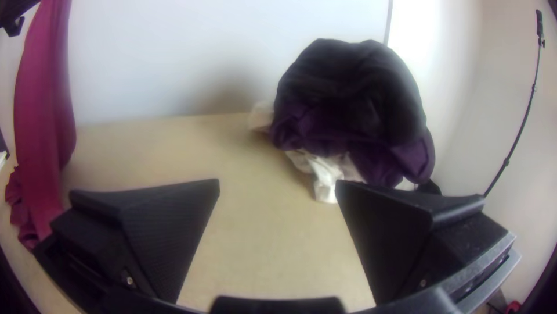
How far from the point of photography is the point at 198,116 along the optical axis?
1.571 ft

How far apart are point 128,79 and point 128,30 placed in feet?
0.520

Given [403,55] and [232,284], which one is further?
[403,55]

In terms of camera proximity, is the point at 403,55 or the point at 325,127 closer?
the point at 325,127

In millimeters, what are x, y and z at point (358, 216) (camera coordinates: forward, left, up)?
(81, -37, -38)

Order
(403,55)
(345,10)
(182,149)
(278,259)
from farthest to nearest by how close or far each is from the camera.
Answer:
(403,55) > (345,10) > (182,149) > (278,259)

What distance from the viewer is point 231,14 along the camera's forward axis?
478 mm

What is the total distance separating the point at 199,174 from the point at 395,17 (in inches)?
31.55

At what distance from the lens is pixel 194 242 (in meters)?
0.076

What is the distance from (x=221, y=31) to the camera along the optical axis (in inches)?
19.57

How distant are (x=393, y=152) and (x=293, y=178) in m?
0.162

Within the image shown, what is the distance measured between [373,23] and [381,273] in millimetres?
738

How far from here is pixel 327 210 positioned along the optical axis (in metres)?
0.266

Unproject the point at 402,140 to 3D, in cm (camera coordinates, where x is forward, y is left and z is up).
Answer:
(20.7, -14.8, -0.9)

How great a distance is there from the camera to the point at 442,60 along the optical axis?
698 mm

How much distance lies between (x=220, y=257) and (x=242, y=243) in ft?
0.108

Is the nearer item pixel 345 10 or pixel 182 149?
pixel 182 149

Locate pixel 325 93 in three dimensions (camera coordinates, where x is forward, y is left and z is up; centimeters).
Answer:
(25.7, -6.2, 5.2)

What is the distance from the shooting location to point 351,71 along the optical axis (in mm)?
243

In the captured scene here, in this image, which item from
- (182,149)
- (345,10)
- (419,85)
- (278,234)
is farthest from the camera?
(419,85)

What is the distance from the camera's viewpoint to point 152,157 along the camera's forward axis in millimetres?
327

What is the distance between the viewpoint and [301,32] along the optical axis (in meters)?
0.549

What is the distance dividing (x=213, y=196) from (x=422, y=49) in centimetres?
95.6
